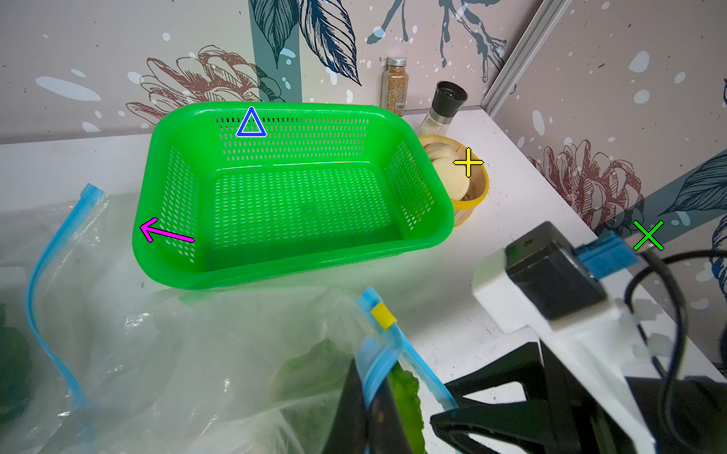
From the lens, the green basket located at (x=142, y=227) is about 255 millimeters away.
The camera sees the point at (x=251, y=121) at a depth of 396 millimeters.
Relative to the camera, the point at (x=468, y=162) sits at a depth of 502 millimeters.
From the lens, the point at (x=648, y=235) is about 539 millimeters away.
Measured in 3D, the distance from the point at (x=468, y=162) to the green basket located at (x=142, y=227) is 508 millimeters.
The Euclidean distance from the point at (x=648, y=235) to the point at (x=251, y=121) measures 810 millimeters.
